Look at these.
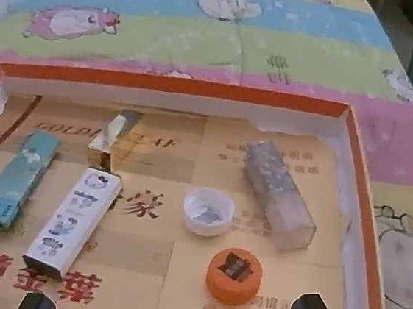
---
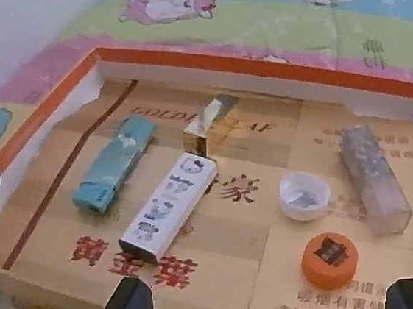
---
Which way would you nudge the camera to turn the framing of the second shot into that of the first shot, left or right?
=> right
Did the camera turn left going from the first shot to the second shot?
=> yes
